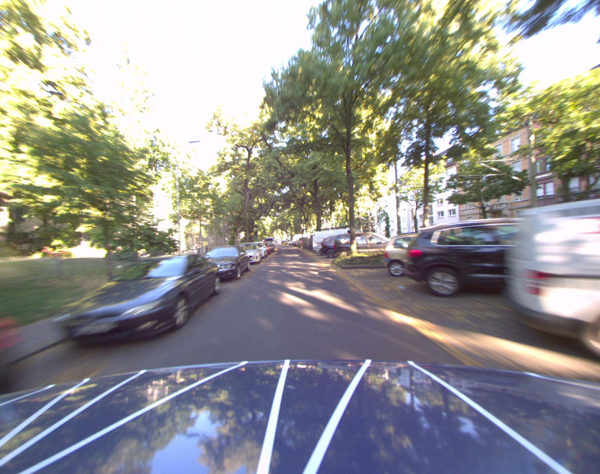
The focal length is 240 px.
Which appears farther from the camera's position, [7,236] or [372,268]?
[7,236]

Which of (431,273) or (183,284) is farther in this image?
(431,273)

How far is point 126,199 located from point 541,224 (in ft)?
32.3

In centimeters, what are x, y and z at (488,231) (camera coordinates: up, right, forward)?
(12, 396, 531)

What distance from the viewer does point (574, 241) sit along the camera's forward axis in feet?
9.25

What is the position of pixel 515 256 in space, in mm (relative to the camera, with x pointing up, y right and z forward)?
(-278, 2972, 3494)

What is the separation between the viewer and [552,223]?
297 cm

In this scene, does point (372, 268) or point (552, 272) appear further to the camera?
point (372, 268)

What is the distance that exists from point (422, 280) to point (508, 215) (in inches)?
1707

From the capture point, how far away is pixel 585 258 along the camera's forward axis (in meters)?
2.74

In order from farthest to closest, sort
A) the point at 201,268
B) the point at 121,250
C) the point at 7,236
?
the point at 7,236 > the point at 121,250 > the point at 201,268

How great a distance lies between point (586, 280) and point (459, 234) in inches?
116

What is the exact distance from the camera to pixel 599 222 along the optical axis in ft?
9.04

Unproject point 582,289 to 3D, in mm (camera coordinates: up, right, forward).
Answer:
(-566, 3007, 2732)

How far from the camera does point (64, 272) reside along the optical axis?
834 centimetres

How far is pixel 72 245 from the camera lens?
2310 cm

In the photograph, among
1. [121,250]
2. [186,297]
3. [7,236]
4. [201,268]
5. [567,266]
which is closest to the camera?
[567,266]

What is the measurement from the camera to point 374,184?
27096 mm

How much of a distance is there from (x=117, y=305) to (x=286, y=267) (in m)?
10.6

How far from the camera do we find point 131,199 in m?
7.86

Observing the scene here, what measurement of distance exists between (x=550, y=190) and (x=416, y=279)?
40.6m

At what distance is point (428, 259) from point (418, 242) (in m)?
0.47

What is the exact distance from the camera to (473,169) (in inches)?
1159
